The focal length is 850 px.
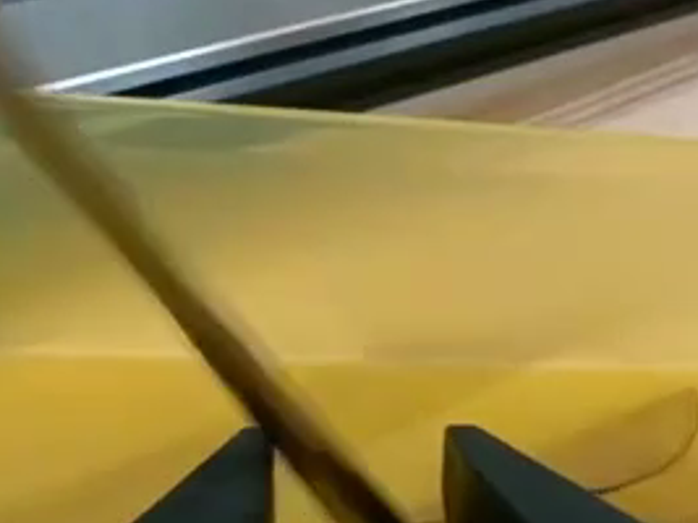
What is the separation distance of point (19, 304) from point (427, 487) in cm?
9.7

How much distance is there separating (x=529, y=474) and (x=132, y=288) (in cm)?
11.6

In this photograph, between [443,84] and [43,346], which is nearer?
[43,346]

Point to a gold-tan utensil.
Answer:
[139, 257]

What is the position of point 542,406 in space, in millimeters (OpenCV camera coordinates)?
(46, 35, 204)

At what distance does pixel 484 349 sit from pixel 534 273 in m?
0.025

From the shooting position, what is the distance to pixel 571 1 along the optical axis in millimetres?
300

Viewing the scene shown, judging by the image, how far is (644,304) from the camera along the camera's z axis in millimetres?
204

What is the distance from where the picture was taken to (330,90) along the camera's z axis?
0.842 ft

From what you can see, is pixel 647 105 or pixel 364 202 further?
pixel 647 105

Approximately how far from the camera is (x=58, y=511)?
161 mm

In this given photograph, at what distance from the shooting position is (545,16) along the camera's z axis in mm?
294

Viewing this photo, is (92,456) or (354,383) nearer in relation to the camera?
(92,456)

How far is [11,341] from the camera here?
18.2 cm

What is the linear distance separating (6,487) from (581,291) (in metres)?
0.132

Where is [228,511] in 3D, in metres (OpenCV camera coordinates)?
(-0.011, 0.023, 0.077)

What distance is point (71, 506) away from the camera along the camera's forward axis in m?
0.162

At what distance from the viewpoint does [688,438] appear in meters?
0.207
